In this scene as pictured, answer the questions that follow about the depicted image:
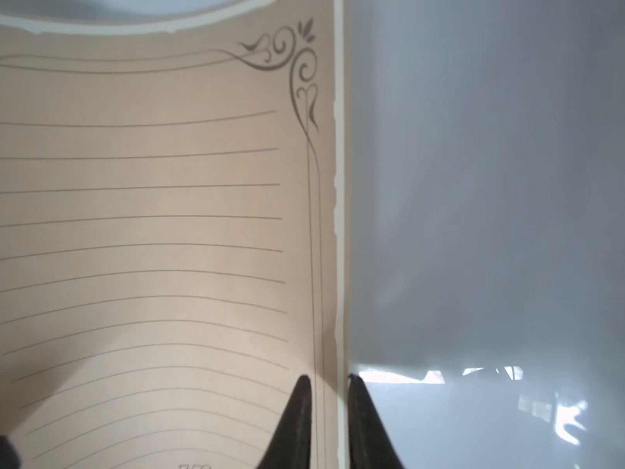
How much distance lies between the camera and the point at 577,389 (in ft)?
0.253

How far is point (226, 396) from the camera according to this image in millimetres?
118

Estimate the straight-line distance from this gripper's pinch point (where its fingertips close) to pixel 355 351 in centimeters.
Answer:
1.5

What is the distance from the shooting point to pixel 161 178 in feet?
0.335

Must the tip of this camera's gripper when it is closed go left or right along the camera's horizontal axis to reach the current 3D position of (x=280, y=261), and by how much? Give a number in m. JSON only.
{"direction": "left", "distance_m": 0.018}

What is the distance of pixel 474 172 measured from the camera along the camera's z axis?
0.076m

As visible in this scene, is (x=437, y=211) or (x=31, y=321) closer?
(x=437, y=211)

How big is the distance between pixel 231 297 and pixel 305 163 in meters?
0.058

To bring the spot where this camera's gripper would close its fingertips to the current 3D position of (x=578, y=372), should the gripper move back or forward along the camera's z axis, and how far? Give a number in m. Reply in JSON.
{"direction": "back", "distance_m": 0.018}

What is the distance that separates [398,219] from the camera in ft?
0.284

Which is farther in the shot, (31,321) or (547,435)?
(31,321)

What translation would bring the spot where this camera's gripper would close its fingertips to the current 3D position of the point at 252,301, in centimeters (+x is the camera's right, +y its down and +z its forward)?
(-3.0, -2.7, 1.2)

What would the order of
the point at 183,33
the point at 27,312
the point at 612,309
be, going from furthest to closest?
the point at 27,312 > the point at 183,33 > the point at 612,309

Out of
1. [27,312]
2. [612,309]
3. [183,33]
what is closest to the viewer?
[612,309]

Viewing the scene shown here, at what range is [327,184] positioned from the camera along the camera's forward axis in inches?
3.51

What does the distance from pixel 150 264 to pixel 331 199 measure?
7.8 centimetres

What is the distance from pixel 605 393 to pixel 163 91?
17.0 cm

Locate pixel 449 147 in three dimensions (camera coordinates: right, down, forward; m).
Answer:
(0.041, -0.024, 0.077)

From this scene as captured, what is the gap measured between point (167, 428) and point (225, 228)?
95 millimetres

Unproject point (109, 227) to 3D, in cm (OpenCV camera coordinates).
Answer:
(-8.0, -0.3, 10.9)

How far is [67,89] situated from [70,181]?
0.101 ft

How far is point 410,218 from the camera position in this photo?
8.5 cm

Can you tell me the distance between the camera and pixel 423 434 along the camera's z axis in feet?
0.326

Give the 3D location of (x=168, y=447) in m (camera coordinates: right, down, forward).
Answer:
(-0.067, 0.093, 0.127)

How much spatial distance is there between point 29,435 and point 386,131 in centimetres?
18.7

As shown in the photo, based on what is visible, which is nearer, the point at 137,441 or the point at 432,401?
the point at 432,401

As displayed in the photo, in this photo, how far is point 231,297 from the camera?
10.8 centimetres
